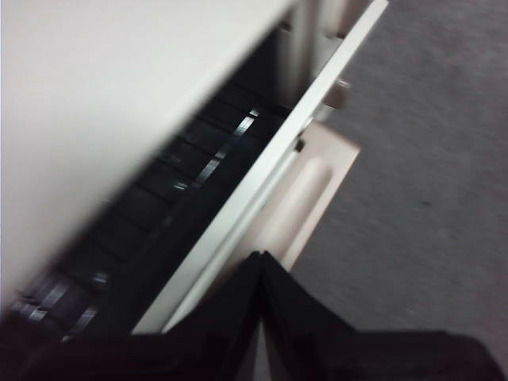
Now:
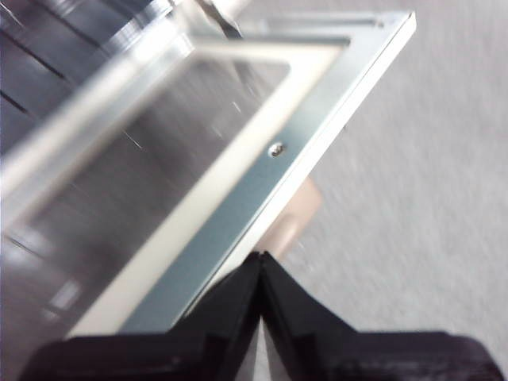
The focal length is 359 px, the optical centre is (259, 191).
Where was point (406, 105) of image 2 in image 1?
[468, 171]
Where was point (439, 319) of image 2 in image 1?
out of view
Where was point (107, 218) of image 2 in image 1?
hidden
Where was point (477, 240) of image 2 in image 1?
out of view
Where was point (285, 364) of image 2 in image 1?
on the gripper
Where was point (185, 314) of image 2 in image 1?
on the gripper
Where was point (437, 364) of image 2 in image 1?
on the gripper
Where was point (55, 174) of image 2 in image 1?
hidden
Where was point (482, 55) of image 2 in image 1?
out of view
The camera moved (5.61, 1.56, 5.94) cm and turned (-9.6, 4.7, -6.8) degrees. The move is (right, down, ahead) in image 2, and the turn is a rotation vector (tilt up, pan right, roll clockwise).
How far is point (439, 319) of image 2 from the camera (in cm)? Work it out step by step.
Same point in image 1: out of view, so can't triangulate
Depth ≈ 25.5 cm
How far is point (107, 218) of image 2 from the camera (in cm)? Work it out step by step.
Same point in image 1: hidden, so can't triangulate
Depth ≈ 26.0 cm
